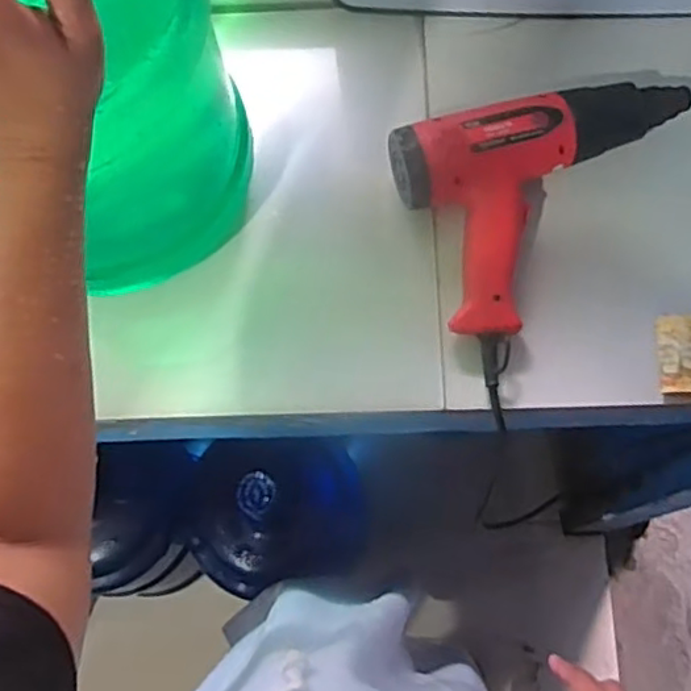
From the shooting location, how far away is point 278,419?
2.094 feet

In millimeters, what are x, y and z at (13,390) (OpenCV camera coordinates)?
(-162, 22, 376)

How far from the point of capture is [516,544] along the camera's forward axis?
1.307 m

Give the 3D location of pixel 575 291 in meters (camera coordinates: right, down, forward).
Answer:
(0.199, -0.047, 0.638)

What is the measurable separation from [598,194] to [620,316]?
0.118 meters

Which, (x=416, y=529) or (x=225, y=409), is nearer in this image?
(x=225, y=409)

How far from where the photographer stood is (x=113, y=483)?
3.433 feet

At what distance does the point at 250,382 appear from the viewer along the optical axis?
0.630 m

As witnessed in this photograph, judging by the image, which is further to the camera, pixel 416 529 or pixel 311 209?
pixel 416 529

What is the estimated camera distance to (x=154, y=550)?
1044mm

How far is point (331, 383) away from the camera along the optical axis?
2.057 ft

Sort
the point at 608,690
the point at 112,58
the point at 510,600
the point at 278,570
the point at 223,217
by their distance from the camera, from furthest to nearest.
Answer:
the point at 510,600
the point at 278,570
the point at 223,217
the point at 608,690
the point at 112,58

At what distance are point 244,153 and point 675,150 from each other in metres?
0.390

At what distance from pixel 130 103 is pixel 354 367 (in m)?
0.275

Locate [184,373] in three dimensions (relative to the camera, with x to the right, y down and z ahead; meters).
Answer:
(-0.136, 0.023, 0.644)

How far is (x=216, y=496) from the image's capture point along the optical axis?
1044 millimetres

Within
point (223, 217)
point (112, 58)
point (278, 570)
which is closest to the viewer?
point (112, 58)

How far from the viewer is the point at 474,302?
0.596 meters

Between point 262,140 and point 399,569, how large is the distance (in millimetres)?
848

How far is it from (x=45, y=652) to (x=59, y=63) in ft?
0.848

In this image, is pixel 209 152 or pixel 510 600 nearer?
pixel 209 152

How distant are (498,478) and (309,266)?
81.5cm

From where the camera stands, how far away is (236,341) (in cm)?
64.3
